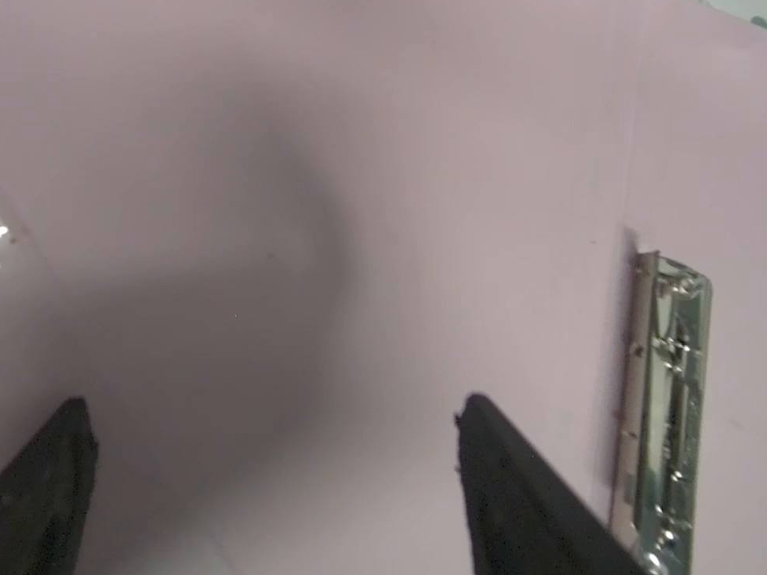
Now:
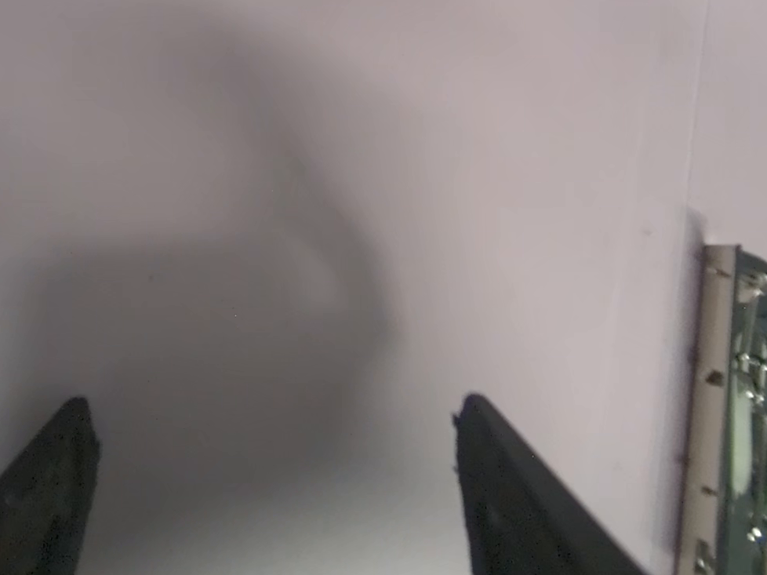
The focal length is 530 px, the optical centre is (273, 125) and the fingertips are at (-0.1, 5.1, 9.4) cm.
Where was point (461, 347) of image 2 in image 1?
[431, 329]
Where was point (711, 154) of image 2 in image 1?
[643, 184]
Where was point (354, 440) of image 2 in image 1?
[327, 408]
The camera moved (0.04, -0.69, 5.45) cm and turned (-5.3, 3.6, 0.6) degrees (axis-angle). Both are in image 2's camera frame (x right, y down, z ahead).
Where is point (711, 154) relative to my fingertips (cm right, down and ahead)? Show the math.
Match in image 1: (643, 184)
Lens distortion: small
Corrected for the turn = (643, 184) rotated by (5.3, -3.6, -0.6) degrees = (594, 130)
Disparity in x = 594 − 711 = -117 px
Pixels from centre = 594 − 273 = 321 px
Depth = (focal length × move right − pixels from centre × move ahead) / disparity = (530 × 0.04 − 321 × 5.45) / (-117) = (21.2 − 1749.45) / (-117) = -1728.25 / (-117) = 14.8 cm
Right of the camera = (x − centre x) × depth / focal length = (711 − 273) × 14.8 / 530 = 12.2 cm
Down from the camera = (y − centre y) × depth / focal length = (154 − 125) × 14.8 / 530 = 0.8 cm
From the fingertips = (right, down, depth) − fingertips = (12.2, 0.8, 14.8) − (-0.1, 5.1, 9.4) = (12.3, -4.3, 5.4) cm
Would the fingertips close on that exact spot? no
